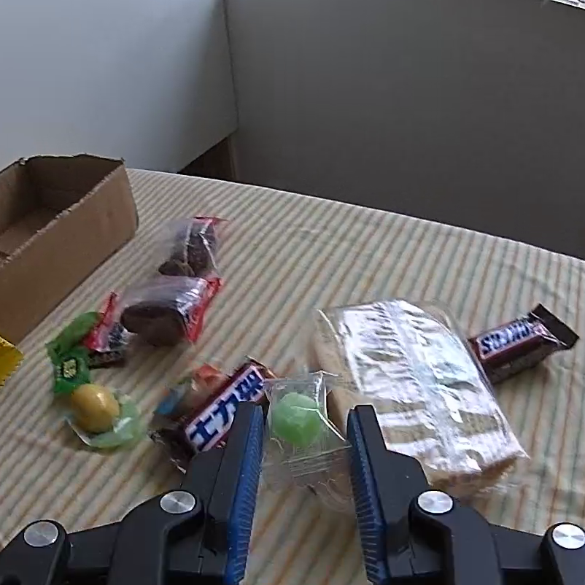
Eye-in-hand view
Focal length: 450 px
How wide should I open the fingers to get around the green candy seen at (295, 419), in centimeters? 1.5 cm
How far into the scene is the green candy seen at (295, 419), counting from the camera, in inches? 4.5 in
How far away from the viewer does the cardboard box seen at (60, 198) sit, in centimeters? 38.7 cm
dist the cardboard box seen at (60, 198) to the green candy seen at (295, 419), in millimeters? 384 mm
